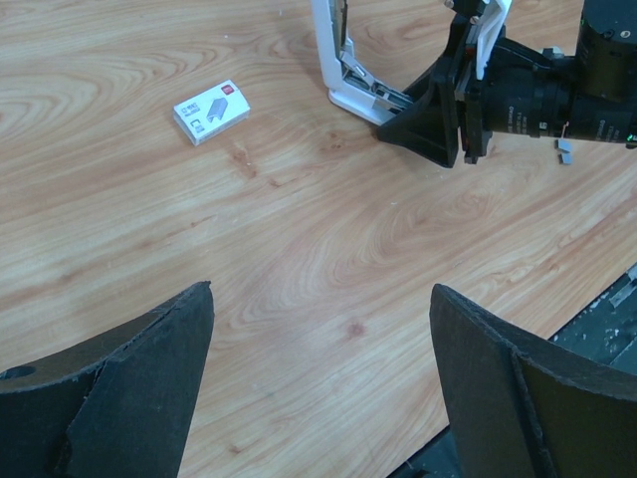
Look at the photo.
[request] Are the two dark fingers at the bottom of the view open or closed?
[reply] Open.
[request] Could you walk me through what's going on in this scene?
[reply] A black robotic gripper reaches in from the upper right and is at a white stapler that is opened up on a wood-grain tabletop. A small white box lies nearby, and a few little grey pieces sit near the right edge. Two dark gripper fingers frame the bottom of the view.
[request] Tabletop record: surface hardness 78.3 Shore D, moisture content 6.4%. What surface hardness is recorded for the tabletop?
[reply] The tabletop's recorded surface hardness is 78.3 Shore D.
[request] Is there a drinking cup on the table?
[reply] No, there isn't.
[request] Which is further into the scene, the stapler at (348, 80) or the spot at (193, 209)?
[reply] The stapler at (348, 80)
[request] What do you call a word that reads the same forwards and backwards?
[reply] A palindrome.
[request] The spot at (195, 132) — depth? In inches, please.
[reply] 13in
